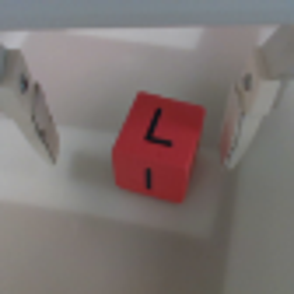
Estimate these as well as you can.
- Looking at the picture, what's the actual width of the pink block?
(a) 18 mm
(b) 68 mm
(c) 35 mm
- (c) 35 mm
